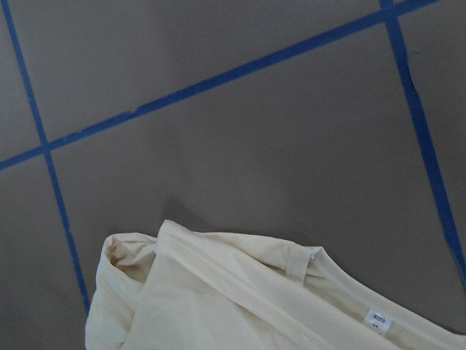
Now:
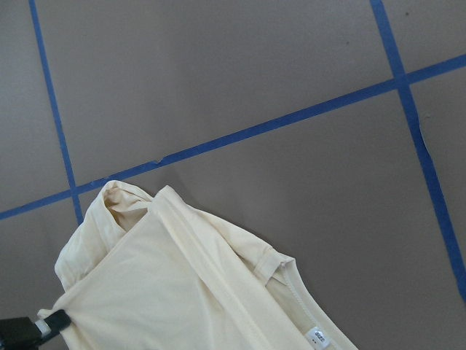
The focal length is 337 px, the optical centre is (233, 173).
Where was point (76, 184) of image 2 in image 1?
[48, 141]
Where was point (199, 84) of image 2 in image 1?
[173, 25]
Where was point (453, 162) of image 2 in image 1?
[443, 100]
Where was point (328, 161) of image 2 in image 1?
[310, 105]
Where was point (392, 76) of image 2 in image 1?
[379, 8]
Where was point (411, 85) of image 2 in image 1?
[399, 17]
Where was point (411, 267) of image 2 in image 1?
[395, 213]
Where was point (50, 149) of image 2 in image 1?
[18, 104]
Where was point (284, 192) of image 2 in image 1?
[264, 140]
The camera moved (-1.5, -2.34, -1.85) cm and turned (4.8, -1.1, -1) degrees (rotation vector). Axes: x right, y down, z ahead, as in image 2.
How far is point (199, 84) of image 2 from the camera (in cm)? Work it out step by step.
Same point in image 1: (173, 25)
Lens distortion: small
With the camera's turn undone = (173, 25) rotated by (-4.8, 1.1, 1) degrees = (184, 57)
Disparity in y = 57 - 84 = -27 px
Pixels from centre = 57 - 173 = -116 px
Depth = (focal length * move down - pixels from centre * move ahead) / disparity = (337 * (-2.34) - (-116) * (-1.85)) / (-27) = (-788.58 - 214.6) / (-27) = -1003.18 / (-27) = 37.2 cm
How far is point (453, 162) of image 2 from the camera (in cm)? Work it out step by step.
Same point in image 1: (443, 100)
Lens distortion: small
With the camera's turn undone = (443, 100) rotated by (-4.8, 1.1, 1) degrees = (450, 132)
Disparity in y = 132 - 162 = -30 px
Pixels from centre = 132 - 173 = -41 px
Depth = (focal length * move down - pixels from centre * move ahead) / disparity = (337 * (-2.34) - (-41) * (-1.85)) / (-30) = (-788.58 - 75.85) / (-30) = -864.43 / (-30) = 28.8 cm
